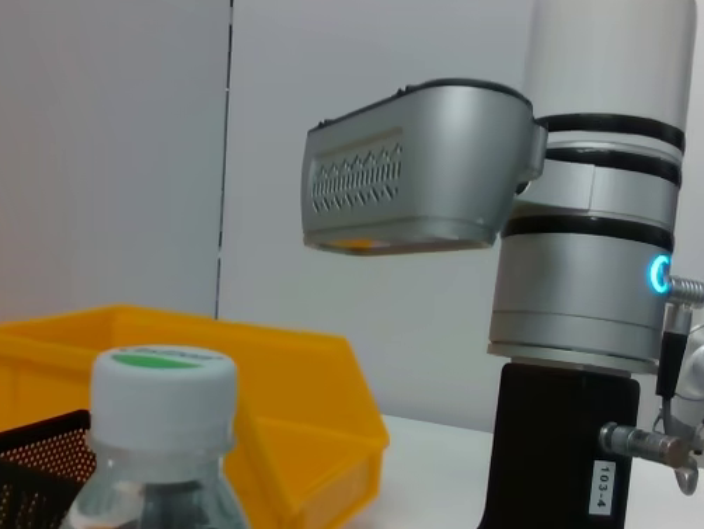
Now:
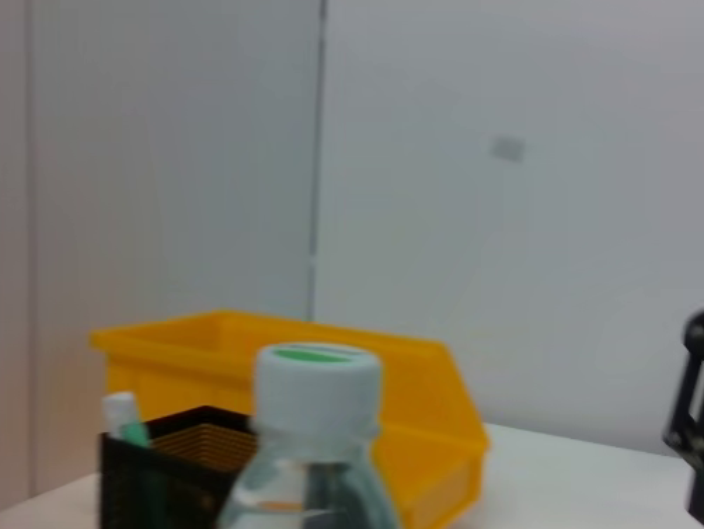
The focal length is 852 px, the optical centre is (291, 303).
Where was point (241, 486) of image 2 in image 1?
[76, 510]
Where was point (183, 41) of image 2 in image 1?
[71, 21]
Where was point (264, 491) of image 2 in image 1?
[100, 516]
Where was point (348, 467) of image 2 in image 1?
[198, 486]
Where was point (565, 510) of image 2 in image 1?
[464, 504]
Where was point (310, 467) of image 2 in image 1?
[153, 488]
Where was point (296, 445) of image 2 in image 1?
[138, 464]
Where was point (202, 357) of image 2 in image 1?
[84, 356]
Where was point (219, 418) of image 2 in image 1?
hidden
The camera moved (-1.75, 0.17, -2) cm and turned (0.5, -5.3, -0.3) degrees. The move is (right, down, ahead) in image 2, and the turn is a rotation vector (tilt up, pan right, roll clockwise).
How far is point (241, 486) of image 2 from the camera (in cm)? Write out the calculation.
Match in image 1: (76, 510)
Lens distortion: small
Without the rotation = (76, 510) rotated by (-0.5, 5.3, 0.3) degrees = (157, 513)
Shift in x = 157 − 241 = -84 px
Pixels from centre = 157 − 291 = -134 px
Depth = (focal length × move right − pixels from centre × move ahead) / shift = (852 × (-1.75) − (-134) × (-2)) / (-84) = (-1491 − 268) / (-84) = -1759 / (-84) = 20.9 cm
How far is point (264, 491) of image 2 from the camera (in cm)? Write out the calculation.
Match in image 1: (100, 516)
Lens distortion: small
Without the rotation = (100, 516) rotated by (-0.5, 5.3, 0.3) degrees = (180, 520)
Shift in x = 180 − 264 = -84 px
Pixels from centre = 180 − 291 = -111 px
Depth = (focal length × move right − pixels from centre × move ahead) / shift = (852 × (-1.75) − (-111) × (-2)) / (-84) = (-1491 − 222) / (-84) = -1713 / (-84) = 20.4 cm
